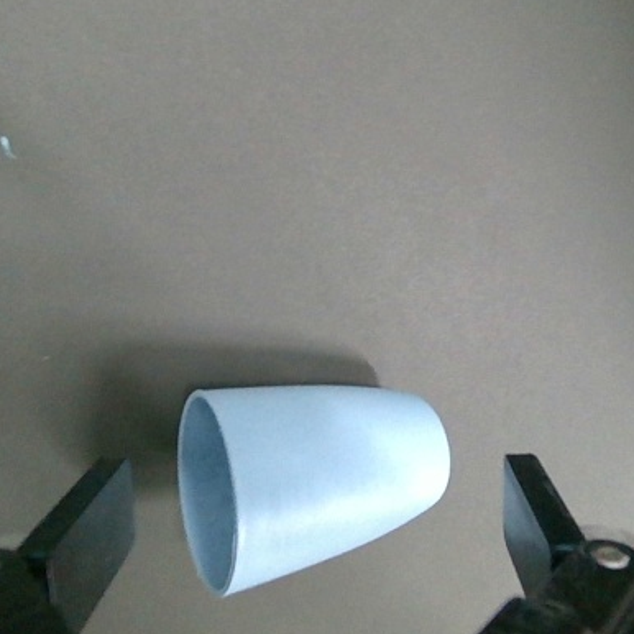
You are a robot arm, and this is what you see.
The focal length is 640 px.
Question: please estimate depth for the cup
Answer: 24 cm from the camera.

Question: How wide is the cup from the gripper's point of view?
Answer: Maybe 7 cm.

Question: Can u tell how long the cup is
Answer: around 12 cm

